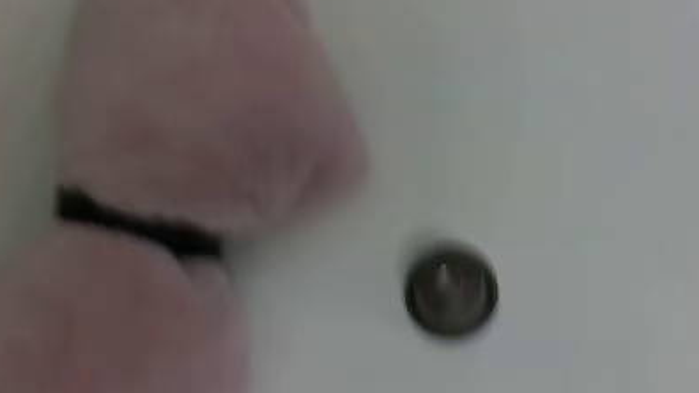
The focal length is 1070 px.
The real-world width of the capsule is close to 3.5 centimetres.
